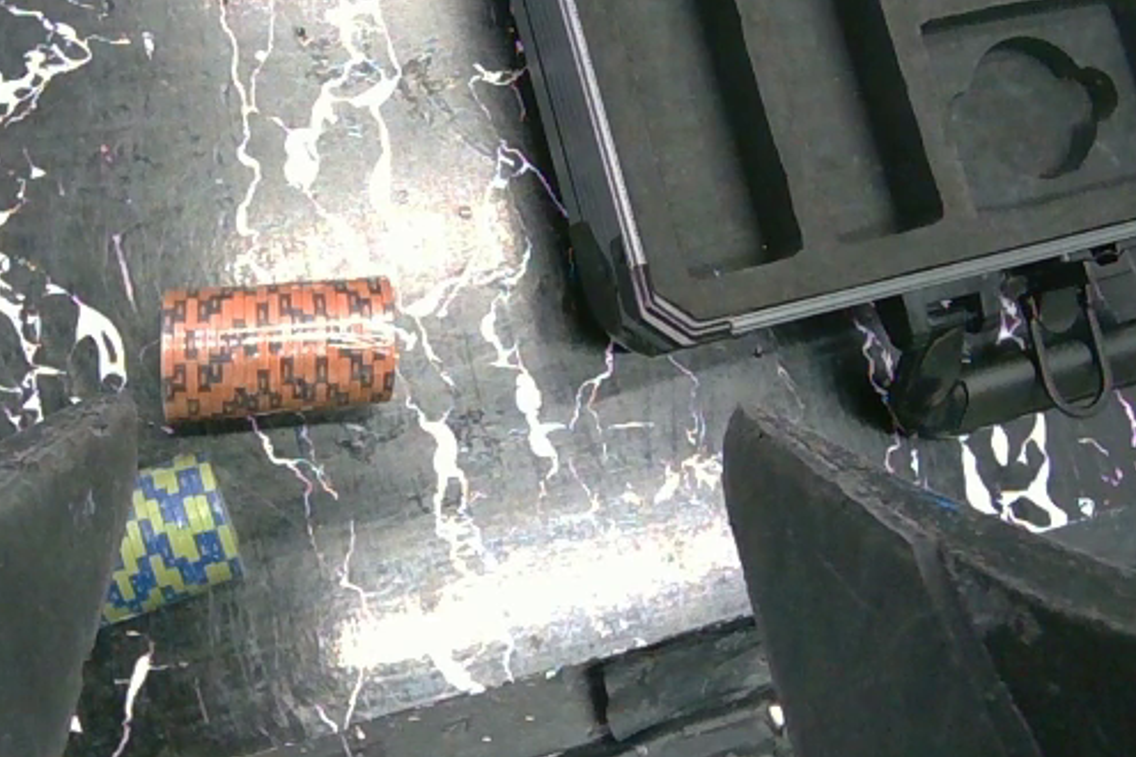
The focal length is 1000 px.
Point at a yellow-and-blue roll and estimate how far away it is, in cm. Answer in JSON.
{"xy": [177, 560], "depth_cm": 27.2}
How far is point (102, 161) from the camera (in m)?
0.322
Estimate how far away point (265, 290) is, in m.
0.294
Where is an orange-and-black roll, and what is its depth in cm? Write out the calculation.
Position in the image: (278, 347)
Edge pixels: (162, 357), (396, 343)
Apparent size = √((396 - 162)² + (357 - 343)²) = 234 px
Real size ≈ 6.7 cm
Distance = focal length × real size / apparent size = 1000 × 6.7 / 234 = 28.6 cm
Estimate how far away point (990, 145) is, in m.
0.346
